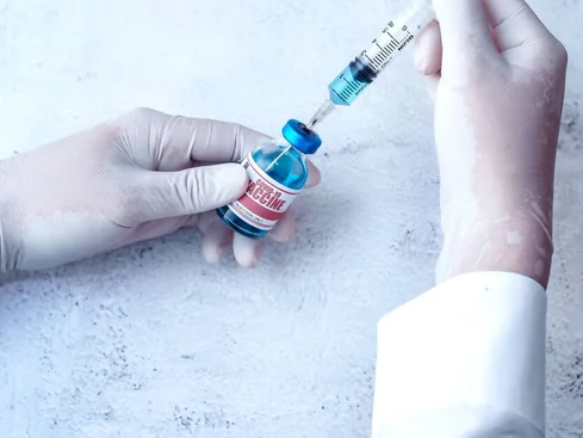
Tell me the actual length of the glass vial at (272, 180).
2.3 in
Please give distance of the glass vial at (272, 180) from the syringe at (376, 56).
3.0 in
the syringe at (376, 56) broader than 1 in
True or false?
false
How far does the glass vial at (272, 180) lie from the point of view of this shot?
21.8 in
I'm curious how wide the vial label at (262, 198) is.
1.2 in
